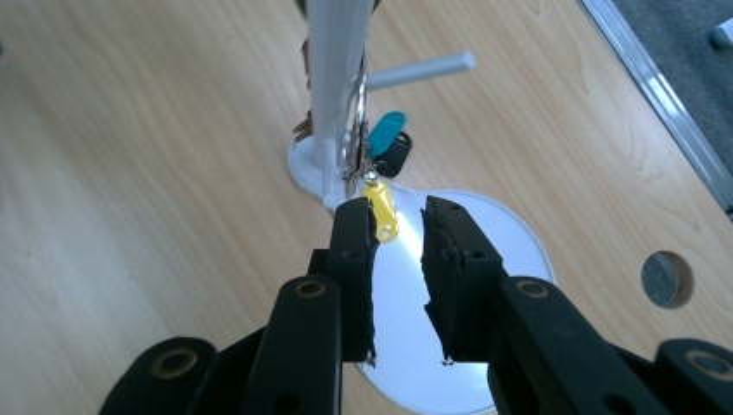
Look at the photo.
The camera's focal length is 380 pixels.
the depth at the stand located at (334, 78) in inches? Roughly 5.9 inches
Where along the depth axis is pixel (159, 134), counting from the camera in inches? Roughly 11.5 inches
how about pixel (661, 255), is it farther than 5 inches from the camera Yep
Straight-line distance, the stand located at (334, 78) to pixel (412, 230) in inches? Roughly 6.4 inches
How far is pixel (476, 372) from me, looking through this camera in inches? Roughly 11.0 inches
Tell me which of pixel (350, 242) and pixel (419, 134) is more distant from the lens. Pixel (419, 134)
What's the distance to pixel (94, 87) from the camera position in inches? Roughly 11.4 inches
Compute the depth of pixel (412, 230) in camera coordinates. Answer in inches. Roughly 11.3 inches
